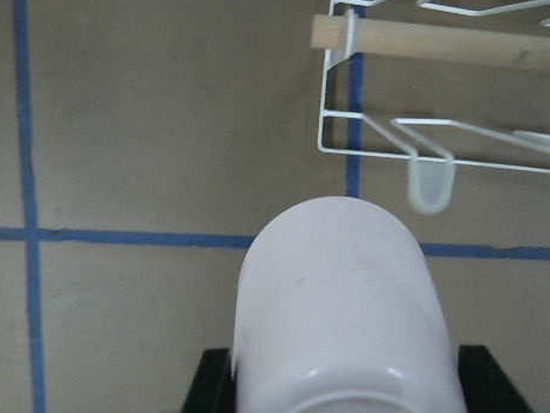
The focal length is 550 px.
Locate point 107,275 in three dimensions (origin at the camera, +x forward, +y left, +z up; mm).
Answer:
(428, 126, -52)

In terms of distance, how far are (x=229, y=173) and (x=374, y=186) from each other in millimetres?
107

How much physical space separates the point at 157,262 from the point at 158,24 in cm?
17.4

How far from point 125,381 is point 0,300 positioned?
0.11 metres

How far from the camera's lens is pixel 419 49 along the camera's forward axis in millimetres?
214

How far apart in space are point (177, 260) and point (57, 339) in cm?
11.5

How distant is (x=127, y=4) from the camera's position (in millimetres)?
387

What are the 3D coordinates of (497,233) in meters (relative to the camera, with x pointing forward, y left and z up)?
(0.403, -0.164, -0.020)

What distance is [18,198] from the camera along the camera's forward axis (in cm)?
42.1

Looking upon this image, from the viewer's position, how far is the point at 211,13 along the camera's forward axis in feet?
1.26

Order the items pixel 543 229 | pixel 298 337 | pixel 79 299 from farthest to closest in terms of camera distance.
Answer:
pixel 79 299 → pixel 543 229 → pixel 298 337

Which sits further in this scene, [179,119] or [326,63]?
[179,119]

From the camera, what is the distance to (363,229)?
0.17 m

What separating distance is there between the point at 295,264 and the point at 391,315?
33 mm

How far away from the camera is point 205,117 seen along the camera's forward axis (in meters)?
0.40

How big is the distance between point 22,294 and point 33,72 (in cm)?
16.8

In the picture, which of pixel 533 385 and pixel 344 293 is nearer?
pixel 344 293

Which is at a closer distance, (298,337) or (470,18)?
(298,337)

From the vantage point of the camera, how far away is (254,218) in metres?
0.41

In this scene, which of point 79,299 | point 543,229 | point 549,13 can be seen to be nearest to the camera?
point 549,13

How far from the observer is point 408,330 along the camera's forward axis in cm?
13.9

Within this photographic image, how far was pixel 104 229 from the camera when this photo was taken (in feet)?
1.38

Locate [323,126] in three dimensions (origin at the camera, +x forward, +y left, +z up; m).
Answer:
(0.393, -0.035, 0.057)
